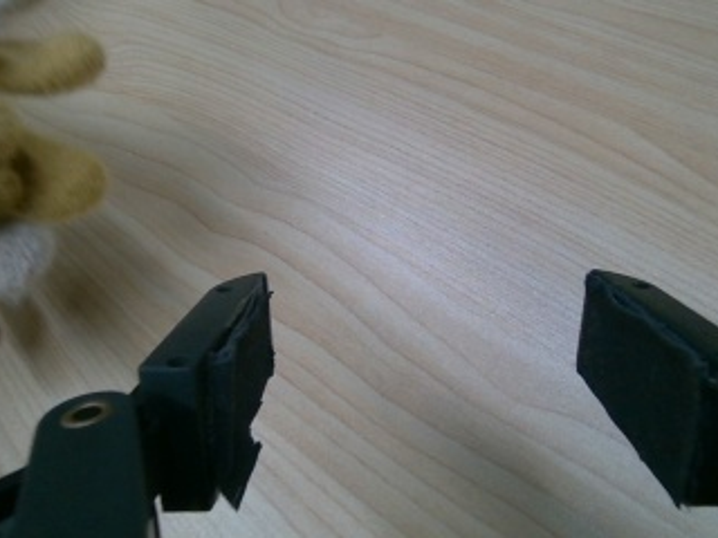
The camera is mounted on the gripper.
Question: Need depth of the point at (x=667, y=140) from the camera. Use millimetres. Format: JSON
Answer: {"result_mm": 178}

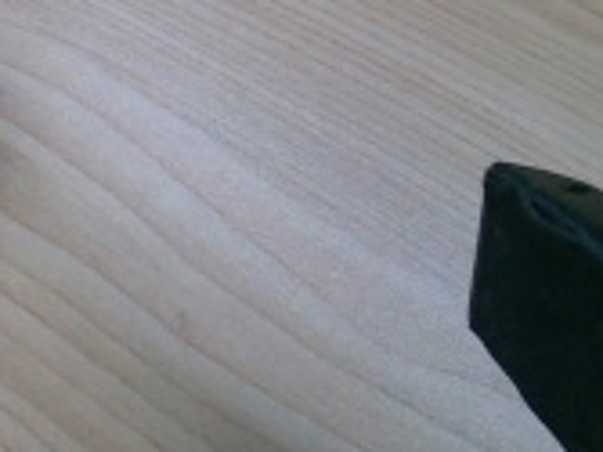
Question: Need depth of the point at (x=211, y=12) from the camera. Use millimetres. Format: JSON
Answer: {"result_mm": 199}

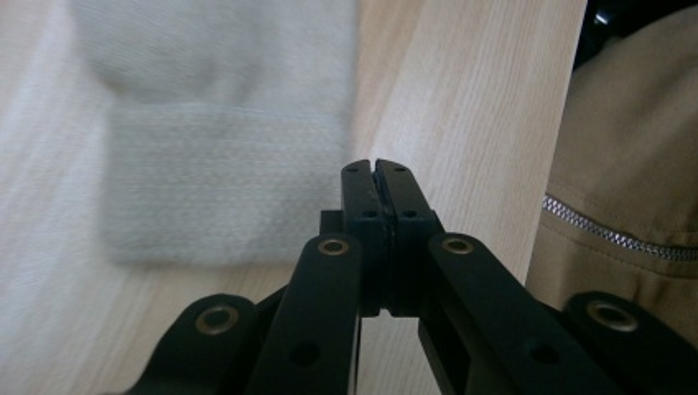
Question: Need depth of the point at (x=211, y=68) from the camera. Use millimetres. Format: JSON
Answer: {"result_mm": 124}

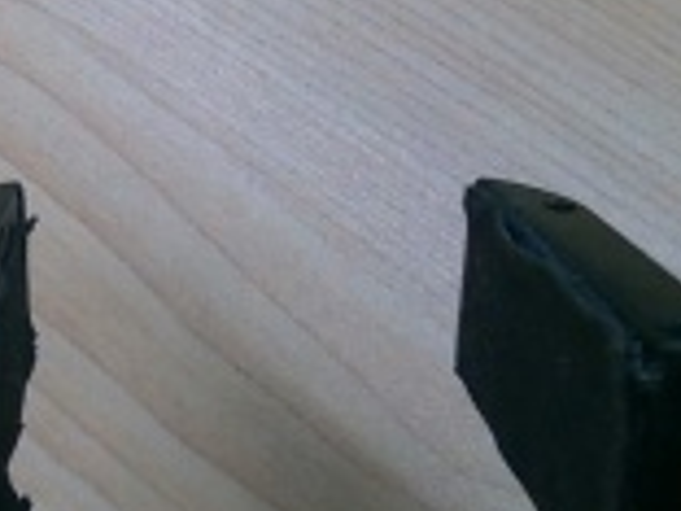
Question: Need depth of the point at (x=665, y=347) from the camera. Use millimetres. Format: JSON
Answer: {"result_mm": 74}

